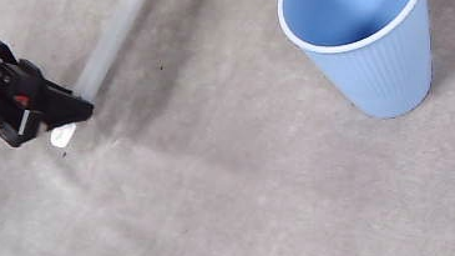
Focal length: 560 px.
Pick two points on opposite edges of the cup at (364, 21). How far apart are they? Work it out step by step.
Real span ≈ 8.1 cm
Endpoints: (281, 25), (428, 18)
Span in pixels = √((428 - 281)² + (25 - 18)²) = 147 px
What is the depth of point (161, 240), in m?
0.442
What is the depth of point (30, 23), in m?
0.615
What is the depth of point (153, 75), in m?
0.508
